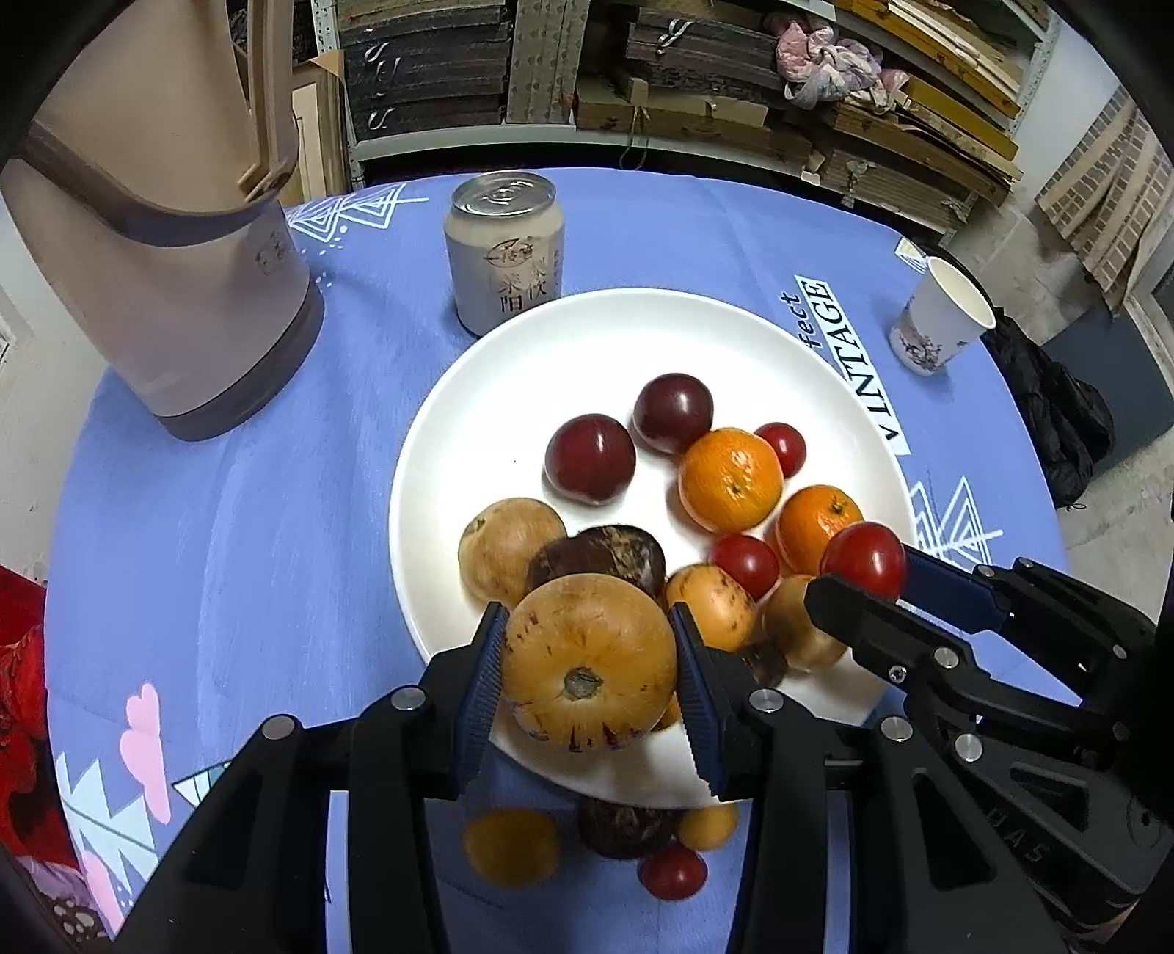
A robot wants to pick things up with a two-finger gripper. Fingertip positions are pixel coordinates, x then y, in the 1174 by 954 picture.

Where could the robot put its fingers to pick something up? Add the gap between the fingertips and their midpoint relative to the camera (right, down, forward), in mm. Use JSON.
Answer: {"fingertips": [[523, 461], [652, 487]], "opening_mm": 61, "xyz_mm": [-1, -12, 208]}

